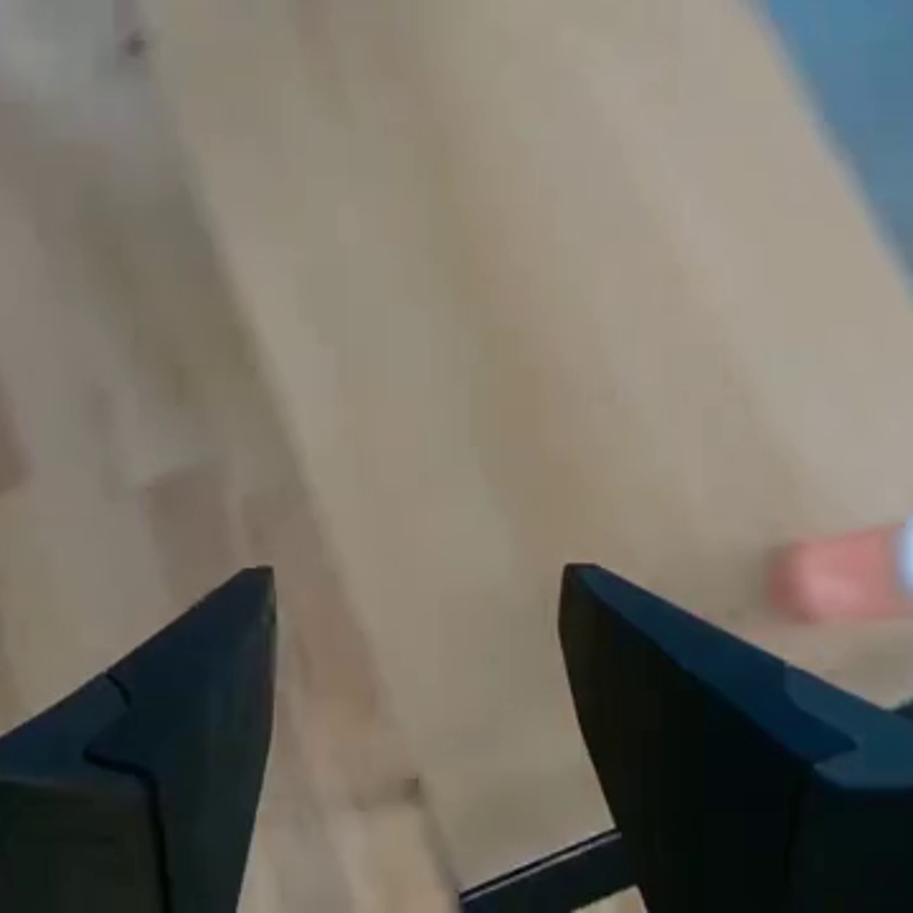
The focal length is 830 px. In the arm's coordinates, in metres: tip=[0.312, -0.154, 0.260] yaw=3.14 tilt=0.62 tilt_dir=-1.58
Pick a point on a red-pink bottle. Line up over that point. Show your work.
Red-pink bottle: pixel (909, 571)
Where the gripper would land: (391, 637)
Error right in the picture: about 0.109 m
Error up in the picture: about 0.010 m
Picture right, in the arm's axes = (cos(yaw), sin(yaw)) = (cos(3.14), sin(3.14)) = (-1.000, 0.002)
Picture up, in the arm's axes = (-sin(yaw), cos(yaw)) = (-0.002, -1.000)
Move = error right * picture right + error up * picture up = 0.109 * (-1.000, 0.002) + 0.010 * (-0.002, -1.000) = (-0.109, -0.010) m
Goal = tip + move = (0.312, -0.154) + (-0.109, -0.010) = (0.203, -0.164) m
Length of the move = sqrt((-0.109)^2 + (-0.010)^2) = 0.109 m
Lined up already (within 0.02 m)? 0.109 >= 0.02, so no
